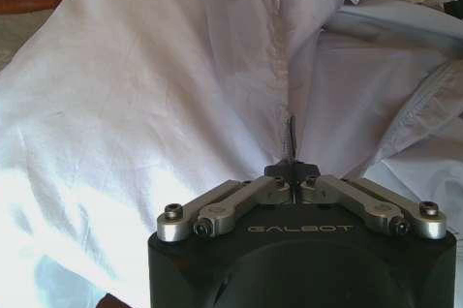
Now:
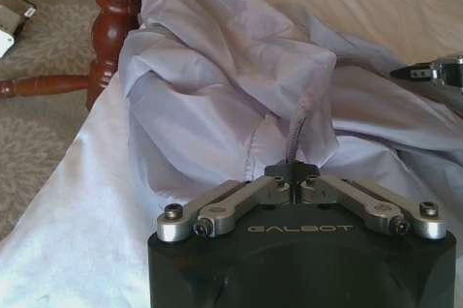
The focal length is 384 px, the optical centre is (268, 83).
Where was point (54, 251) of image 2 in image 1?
[64, 74]
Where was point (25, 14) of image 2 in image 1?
out of view
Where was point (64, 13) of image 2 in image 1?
out of view
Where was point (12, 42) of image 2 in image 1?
out of view
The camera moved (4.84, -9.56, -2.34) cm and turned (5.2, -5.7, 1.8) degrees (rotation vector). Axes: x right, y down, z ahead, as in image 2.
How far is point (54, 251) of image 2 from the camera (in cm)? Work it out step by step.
In image 1: (64, 74)
Lens distortion: small
Corrected for the turn = (64, 74) rotated by (-5.2, 5.7, -1.8) degrees = (111, 114)
Shift in y = 114 − 251 = -137 px
Pixels from centre = 114 − 83 = 31 px
Depth = (focal length × move down − pixels from centre × move ahead) / shift = (384 × (-9.56) − 31 × (-2.34)) / (-137) = (-3671.04 − (-72.54)) / (-137) = -3598.5 / (-137) = 26.3 cm
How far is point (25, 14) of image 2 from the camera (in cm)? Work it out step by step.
In image 1: out of view, so can't triangulate
Depth by eye ≈ 126.1 cm
